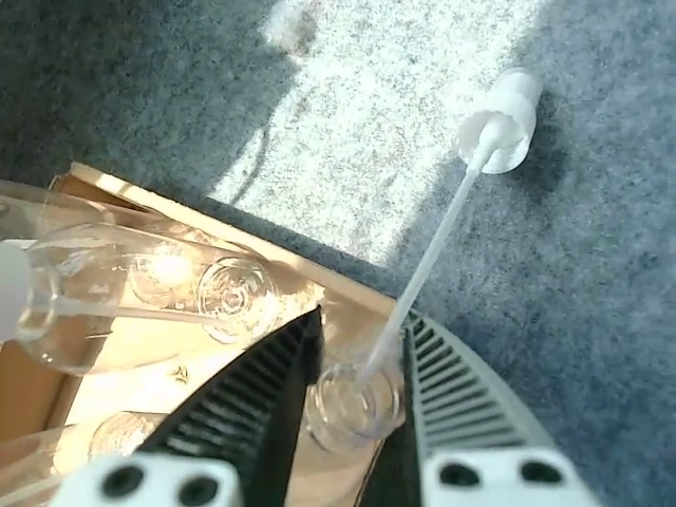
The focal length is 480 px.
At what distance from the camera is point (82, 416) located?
219 millimetres

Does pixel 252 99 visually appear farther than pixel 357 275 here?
Yes

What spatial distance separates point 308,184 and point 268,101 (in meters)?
0.043

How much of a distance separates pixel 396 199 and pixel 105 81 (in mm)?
160

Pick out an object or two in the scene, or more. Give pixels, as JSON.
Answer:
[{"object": "cardboard box", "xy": [116, 364]}, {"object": "open bottle", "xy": [355, 408]}]

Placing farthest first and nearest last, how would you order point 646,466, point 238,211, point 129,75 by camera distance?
point 129,75, point 238,211, point 646,466

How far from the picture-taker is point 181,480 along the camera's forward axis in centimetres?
7.4

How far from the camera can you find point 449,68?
19.0 centimetres

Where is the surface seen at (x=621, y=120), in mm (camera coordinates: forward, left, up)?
(170, -101, 47)

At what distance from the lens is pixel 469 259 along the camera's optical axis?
0.591 feet

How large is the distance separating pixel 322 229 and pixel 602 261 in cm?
10.4

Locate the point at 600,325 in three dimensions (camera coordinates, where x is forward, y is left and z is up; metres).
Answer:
(0.166, -0.091, -0.025)

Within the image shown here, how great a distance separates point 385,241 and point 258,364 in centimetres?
9.4

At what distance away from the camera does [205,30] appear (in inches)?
8.83

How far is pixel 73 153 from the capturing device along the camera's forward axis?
9.41 inches

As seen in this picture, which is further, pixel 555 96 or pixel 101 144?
pixel 101 144

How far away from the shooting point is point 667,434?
0.157 meters

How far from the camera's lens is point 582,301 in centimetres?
16.8
